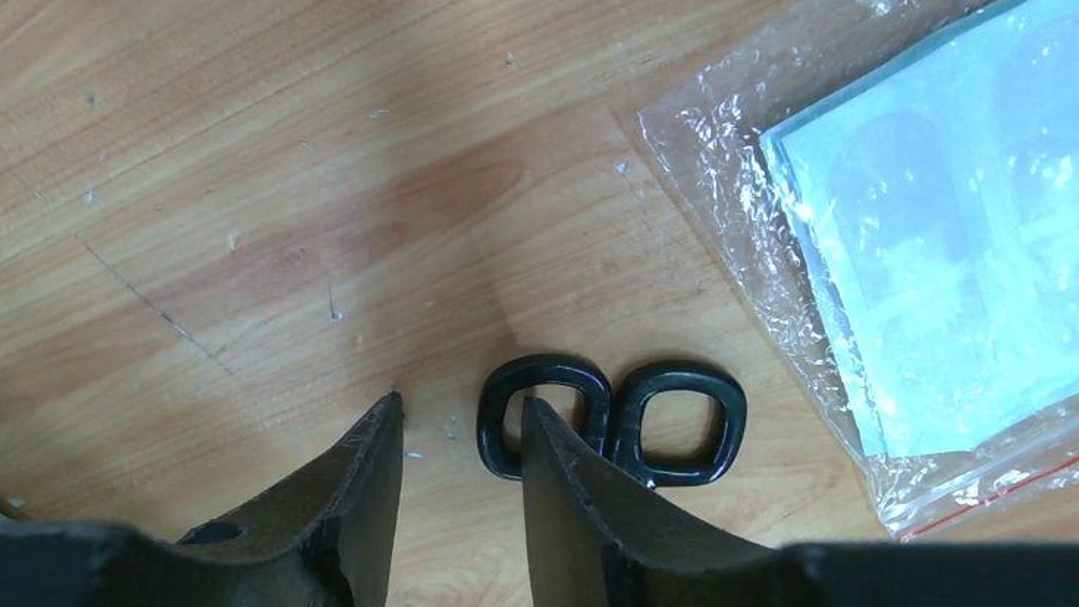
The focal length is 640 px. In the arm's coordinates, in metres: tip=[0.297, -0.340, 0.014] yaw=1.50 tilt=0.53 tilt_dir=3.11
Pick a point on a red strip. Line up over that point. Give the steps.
Red strip: pixel (994, 497)
Going straight down, the gripper lands at: (462, 406)
Offset right in the image ≈ 0.132 m
Offset up in the image ≈ -0.021 m
Image right, in the arm's axes = (cos(yaw), sin(yaw)) = (cos(1.50), sin(1.50)) = (0.071, 0.997)
Image up, in the arm's axes = (-sin(yaw), cos(yaw)) = (-0.997, 0.071)
Move = offset right * image right + offset up * image up = 0.132 * (0.071, 0.997) + (-0.021) * (-0.997, 0.071) = (0.030, 0.130) m
Target = tip + move = (0.297, -0.340) + (0.030, 0.130) = (0.327, -0.210) m
Distance to move = sqrt(0.030^2 + 0.130^2) = 0.133 m
Lined up already (within 0.02 m)? 0.133 >= 0.02, so no
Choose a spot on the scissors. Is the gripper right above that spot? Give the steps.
Scissors: pixel (614, 410)
Going straight down, the gripper lands at: (462, 406)
Offset right in the image ≈ 0.035 m
Offset up in the image ≈ 0.000 m
Image right, in the arm's axes = (cos(yaw), sin(yaw)) = (cos(1.50), sin(1.50)) = (0.071, 0.997)
Image up, in the arm's axes = (-sin(yaw), cos(yaw)) = (-0.997, 0.071)
Move = offset right * image right + offset up * image up = 0.035 * (0.071, 0.997) + 0.000 * (-0.997, 0.071) = (0.002, 0.035) m
Target = tip + move = (0.297, -0.340) + (0.002, 0.035) = (0.299, -0.305) m
Distance to move = sqrt(0.002^2 + 0.035^2) = 0.035 m
Lined up (within 0.02 m)? 0.035 >= 0.02, so no
